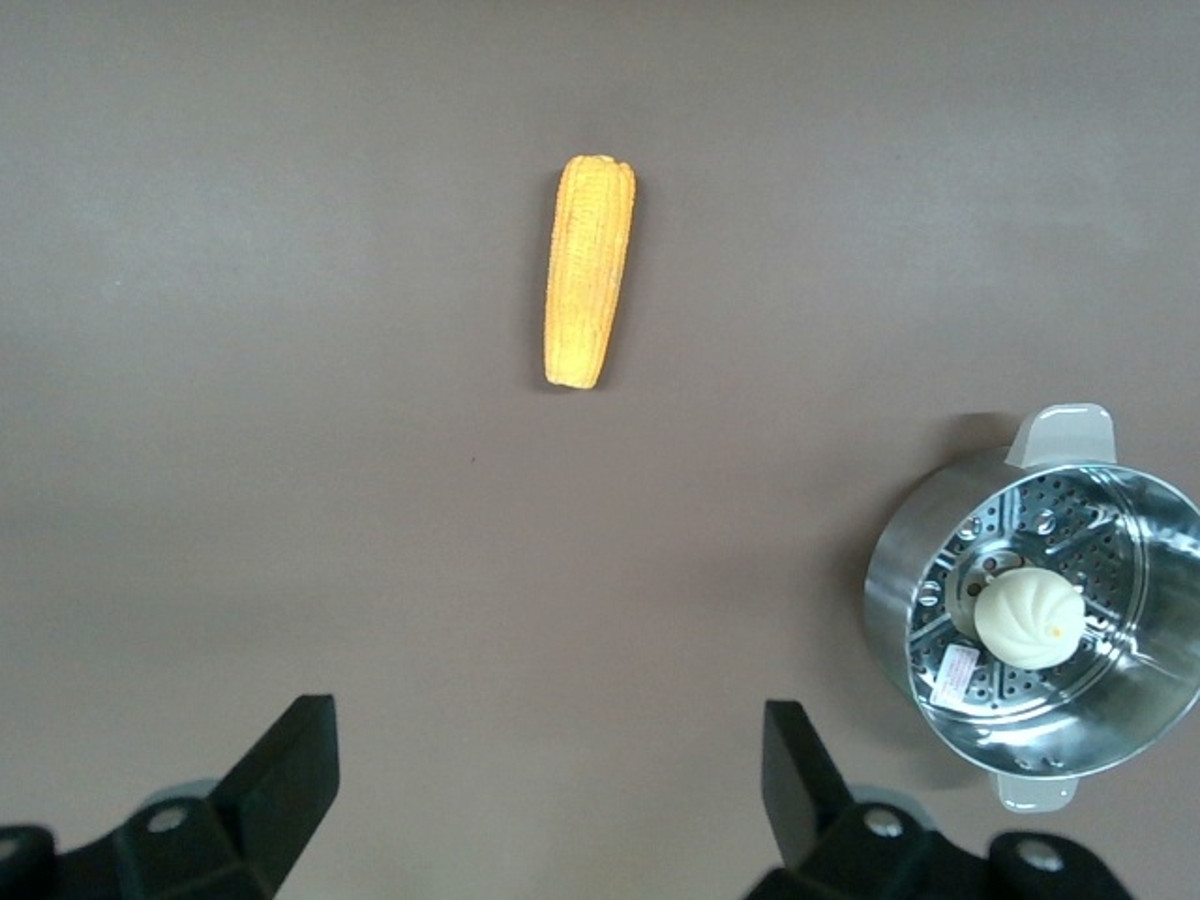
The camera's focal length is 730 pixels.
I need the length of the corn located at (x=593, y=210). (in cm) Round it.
around 15 cm
